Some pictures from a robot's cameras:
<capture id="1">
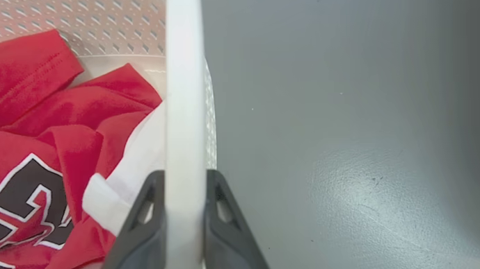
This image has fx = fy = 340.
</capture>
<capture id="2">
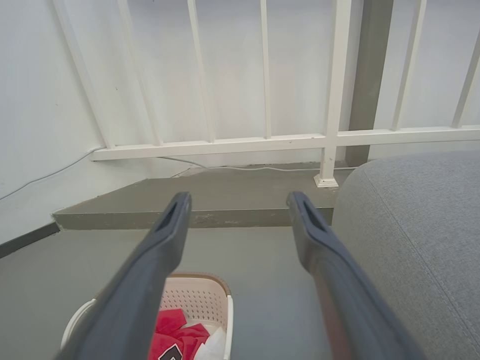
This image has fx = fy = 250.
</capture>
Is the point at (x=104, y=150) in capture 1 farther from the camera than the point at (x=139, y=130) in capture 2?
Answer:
no
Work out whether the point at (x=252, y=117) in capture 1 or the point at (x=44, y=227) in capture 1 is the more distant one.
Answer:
the point at (x=252, y=117) in capture 1
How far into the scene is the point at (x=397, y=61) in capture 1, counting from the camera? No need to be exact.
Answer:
around 0.25 m
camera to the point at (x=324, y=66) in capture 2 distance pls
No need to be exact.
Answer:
around 0.95 m
